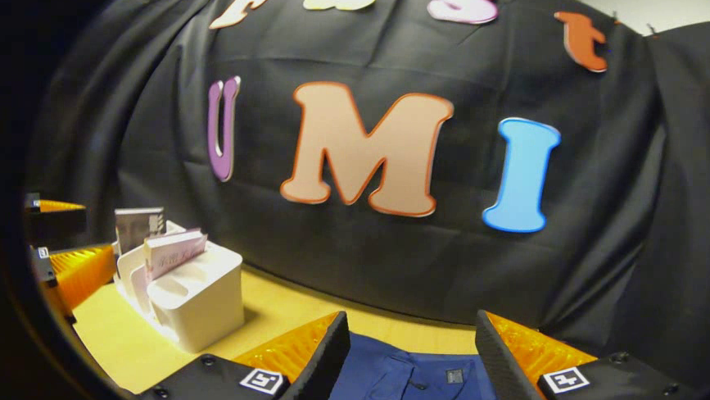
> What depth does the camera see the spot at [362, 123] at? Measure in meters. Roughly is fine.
~0.54 m.
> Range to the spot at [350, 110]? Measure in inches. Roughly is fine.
~21 in.
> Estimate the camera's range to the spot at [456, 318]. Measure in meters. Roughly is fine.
~0.60 m.
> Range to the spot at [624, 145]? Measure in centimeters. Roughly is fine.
~39 cm.
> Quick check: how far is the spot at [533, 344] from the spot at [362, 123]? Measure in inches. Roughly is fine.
~21 in.
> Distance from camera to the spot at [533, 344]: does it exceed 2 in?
Yes.
